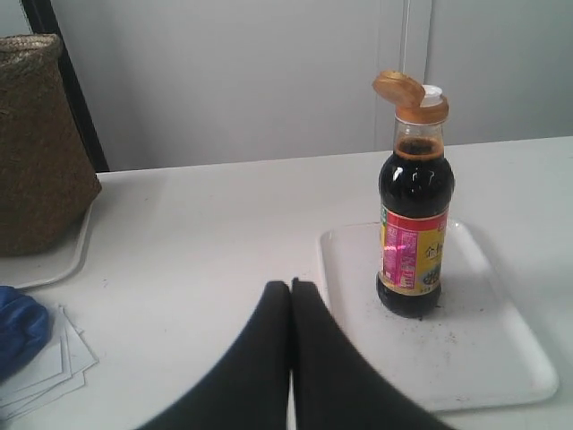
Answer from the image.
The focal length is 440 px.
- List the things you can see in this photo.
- bottle, two white trays, woven basket, blue cloth, white papers, black gripper
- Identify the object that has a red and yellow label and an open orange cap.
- It is a bottle filled with a dark liquid that looks like soy sauce.
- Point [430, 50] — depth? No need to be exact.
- 104 cm.
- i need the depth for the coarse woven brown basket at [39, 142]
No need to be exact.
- 55 cm.
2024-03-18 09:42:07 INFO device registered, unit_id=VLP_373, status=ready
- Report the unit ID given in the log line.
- VLP_373
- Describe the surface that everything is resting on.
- Everything is on a plain white tabletop in front of a pale grey panel.
